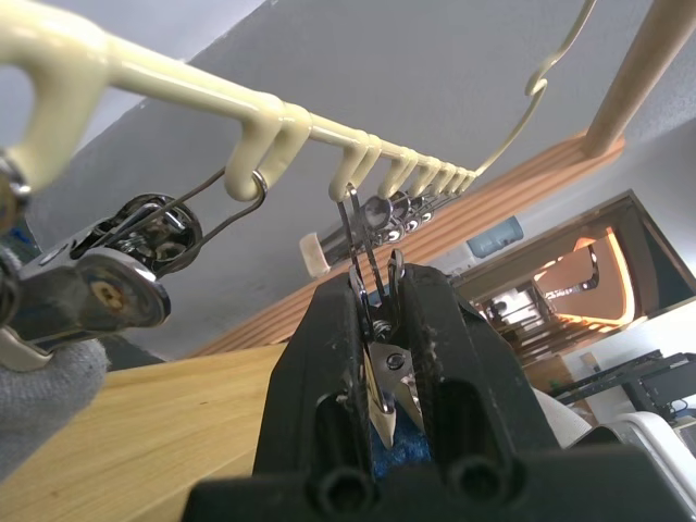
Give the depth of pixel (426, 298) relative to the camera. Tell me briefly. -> Around 81 millimetres.
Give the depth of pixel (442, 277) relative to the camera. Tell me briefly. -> Around 89 millimetres.
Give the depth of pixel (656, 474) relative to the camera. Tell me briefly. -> Around 46 millimetres.
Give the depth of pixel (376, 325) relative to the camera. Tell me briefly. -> Around 101 millimetres.
